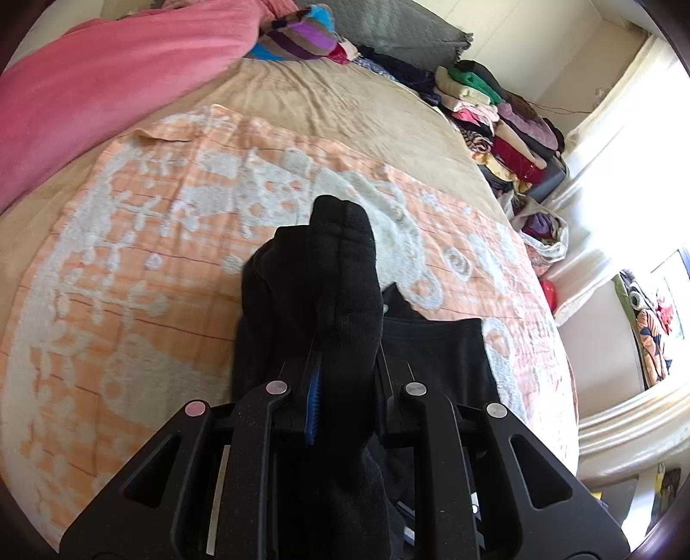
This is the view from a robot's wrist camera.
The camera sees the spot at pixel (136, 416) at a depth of 138 mm.
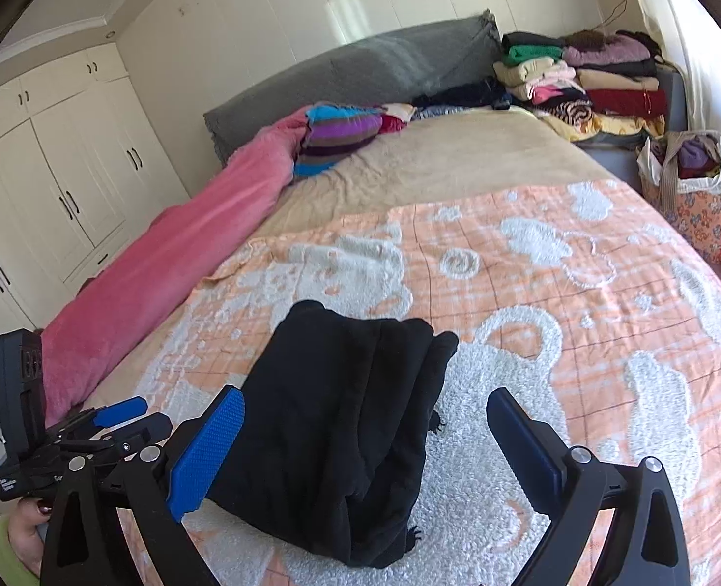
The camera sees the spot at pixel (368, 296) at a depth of 413 mm.
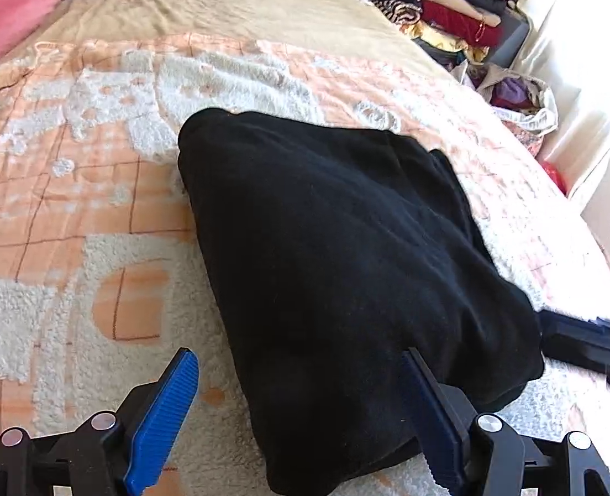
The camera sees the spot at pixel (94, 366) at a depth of 150 mm.
